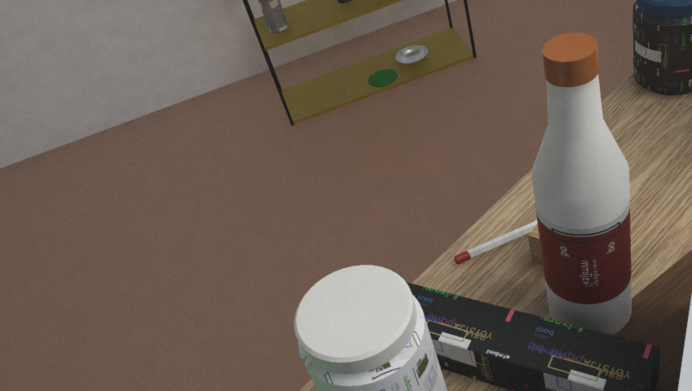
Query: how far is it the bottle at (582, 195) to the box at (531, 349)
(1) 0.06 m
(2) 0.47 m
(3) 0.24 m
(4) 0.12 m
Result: (4)
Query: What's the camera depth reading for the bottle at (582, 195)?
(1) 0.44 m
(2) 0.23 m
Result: (1)
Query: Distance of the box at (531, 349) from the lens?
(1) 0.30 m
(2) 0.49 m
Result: (2)
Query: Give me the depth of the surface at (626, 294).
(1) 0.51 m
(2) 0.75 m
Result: (1)
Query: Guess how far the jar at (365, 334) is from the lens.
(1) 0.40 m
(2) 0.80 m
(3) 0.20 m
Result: (1)
